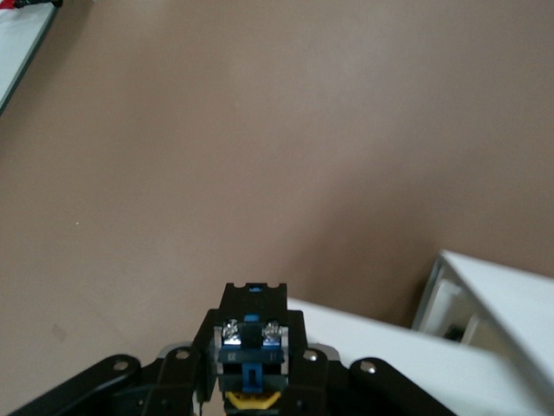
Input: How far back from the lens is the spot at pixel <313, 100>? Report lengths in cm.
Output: It's 43.0 cm away.
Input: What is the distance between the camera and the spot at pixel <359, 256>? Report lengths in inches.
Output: I'd estimate 18.2 in.
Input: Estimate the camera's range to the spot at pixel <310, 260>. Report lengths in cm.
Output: Estimated at 47.8 cm.
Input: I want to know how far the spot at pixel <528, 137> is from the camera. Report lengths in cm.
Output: It's about 39.3 cm away.
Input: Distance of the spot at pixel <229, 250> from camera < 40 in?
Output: yes
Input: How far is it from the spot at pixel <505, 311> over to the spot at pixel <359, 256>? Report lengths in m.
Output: Close to 0.200 m.
